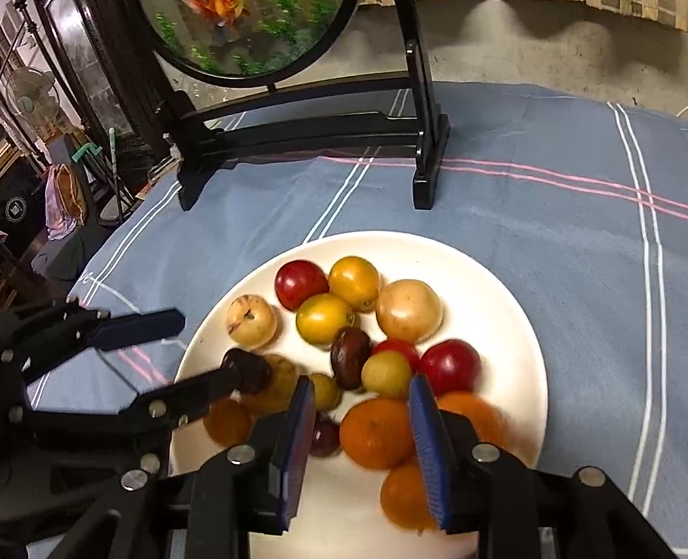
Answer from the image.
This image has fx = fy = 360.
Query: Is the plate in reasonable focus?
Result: Yes, it's fairly clear.
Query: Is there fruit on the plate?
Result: Yes, several pieces.
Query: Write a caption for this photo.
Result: A black robotic gripper reaches over a white plate of assorted fruit on a blue tablecloth.
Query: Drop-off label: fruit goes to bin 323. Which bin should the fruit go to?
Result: The fruit should go to bin 323.
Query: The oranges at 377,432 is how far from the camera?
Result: Approximately 18.1 centimeters.
